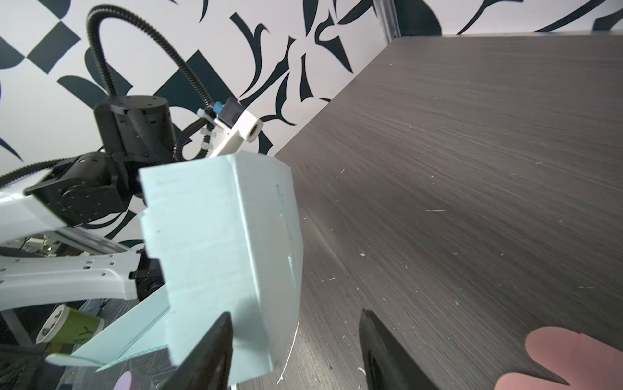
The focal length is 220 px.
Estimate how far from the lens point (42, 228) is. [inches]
10.7
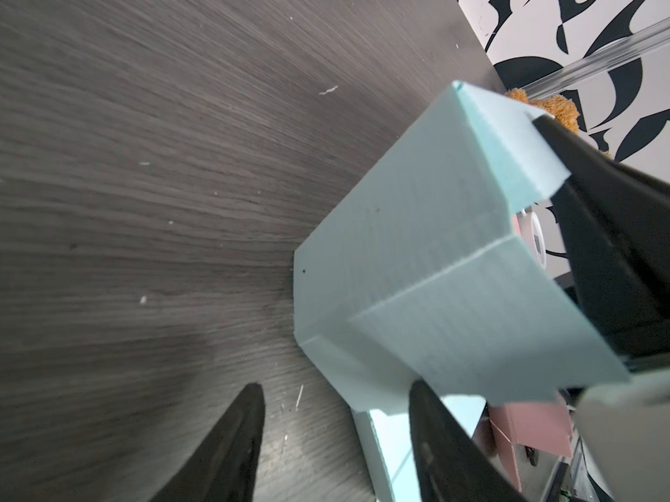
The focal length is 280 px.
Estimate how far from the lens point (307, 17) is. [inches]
7.0
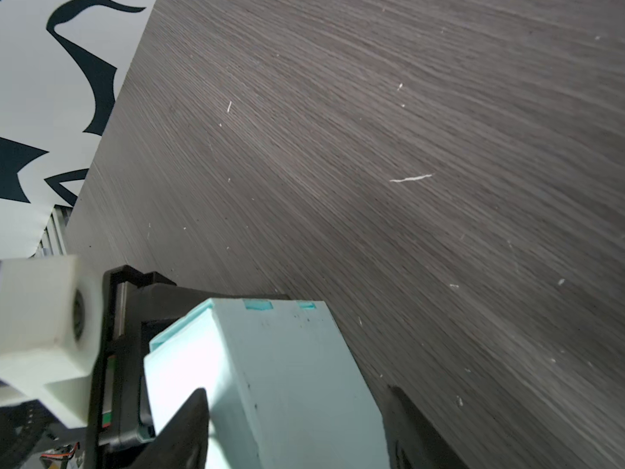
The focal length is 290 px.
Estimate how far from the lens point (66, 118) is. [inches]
17.6
